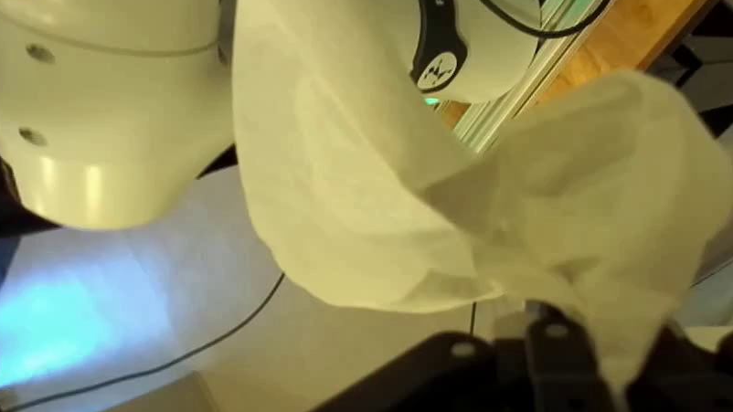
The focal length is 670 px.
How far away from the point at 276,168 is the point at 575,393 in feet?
0.322

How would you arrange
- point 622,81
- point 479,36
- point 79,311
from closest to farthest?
point 622,81
point 479,36
point 79,311

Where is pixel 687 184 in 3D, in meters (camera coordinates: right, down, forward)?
(0.069, -0.005, 0.138)

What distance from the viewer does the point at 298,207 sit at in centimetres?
17.2

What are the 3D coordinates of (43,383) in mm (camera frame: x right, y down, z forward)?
(-2016, 1123, 4480)

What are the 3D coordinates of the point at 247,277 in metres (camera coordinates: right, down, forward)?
(-0.484, 0.296, 2.838)

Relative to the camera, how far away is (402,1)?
0.483 metres

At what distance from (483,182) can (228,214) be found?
107.81 inches

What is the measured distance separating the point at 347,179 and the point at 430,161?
20mm

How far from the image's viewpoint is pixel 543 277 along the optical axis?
0.151 metres

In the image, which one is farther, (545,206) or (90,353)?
(90,353)

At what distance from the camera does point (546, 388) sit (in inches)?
3.87

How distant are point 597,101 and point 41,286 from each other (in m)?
4.528

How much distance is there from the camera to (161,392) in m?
3.077

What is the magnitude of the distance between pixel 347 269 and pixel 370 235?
0.043 ft

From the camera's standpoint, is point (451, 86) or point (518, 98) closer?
point (451, 86)

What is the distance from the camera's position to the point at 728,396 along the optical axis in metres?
0.093

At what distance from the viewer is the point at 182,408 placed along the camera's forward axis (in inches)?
121.02

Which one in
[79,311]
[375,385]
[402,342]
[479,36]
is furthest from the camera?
[79,311]

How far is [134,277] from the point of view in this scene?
3.459 m

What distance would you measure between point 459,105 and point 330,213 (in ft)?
1.711

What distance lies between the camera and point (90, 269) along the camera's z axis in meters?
3.749

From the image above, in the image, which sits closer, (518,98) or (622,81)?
(622,81)
